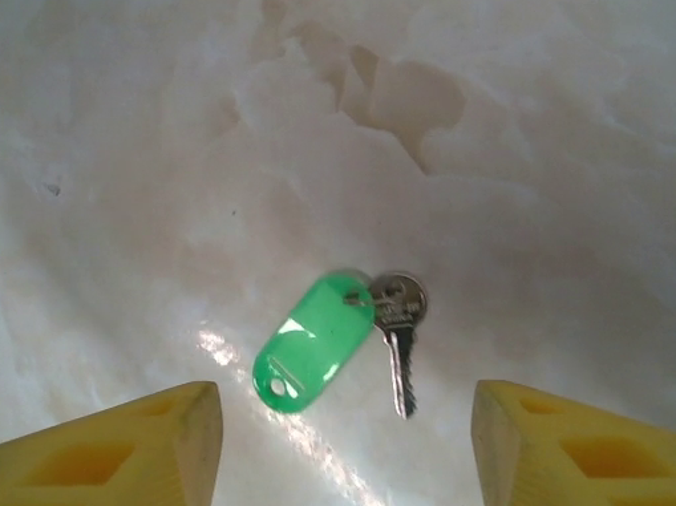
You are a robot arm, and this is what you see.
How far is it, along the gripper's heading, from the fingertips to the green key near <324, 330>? around 5.5 cm
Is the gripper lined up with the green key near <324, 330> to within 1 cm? no
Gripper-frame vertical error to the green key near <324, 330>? 2.7 cm down
